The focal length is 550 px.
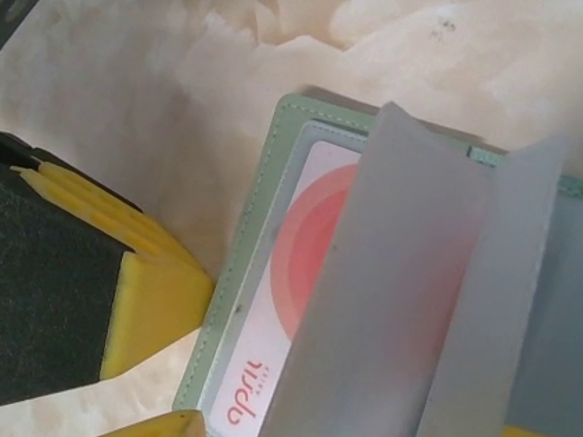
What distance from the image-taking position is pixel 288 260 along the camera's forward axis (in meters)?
0.147

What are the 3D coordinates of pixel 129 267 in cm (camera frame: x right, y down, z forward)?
(-4.0, 1.2, 13.8)

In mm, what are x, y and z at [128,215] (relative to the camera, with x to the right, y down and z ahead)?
(-51, -1, 174)

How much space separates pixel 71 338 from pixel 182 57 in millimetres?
109

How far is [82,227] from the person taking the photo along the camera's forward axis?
0.436 ft

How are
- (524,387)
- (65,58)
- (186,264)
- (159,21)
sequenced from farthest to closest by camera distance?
1. (65,58)
2. (159,21)
3. (186,264)
4. (524,387)

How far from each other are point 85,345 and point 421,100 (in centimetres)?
10.6

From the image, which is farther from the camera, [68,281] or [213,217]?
[213,217]

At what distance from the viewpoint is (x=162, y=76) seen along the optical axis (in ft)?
0.672

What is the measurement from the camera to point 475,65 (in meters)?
0.132

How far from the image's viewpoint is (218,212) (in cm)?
17.8

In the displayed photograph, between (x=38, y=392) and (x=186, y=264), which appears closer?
(x=38, y=392)

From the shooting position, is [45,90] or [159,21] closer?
[159,21]

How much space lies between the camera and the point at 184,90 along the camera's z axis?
0.196m

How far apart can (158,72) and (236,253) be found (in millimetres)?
83

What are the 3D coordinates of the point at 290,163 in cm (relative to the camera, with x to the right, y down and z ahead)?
(0.0, -1.6, 16.0)

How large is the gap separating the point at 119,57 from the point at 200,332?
0.122m

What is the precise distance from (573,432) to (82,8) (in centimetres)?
24.6

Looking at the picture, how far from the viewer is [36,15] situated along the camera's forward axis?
0.889ft

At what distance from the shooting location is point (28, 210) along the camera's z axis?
5.04 inches

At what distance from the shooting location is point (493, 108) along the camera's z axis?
5.01 inches

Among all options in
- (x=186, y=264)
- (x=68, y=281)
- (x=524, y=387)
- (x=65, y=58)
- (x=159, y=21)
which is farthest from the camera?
(x=65, y=58)

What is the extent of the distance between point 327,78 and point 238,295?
2.68 inches
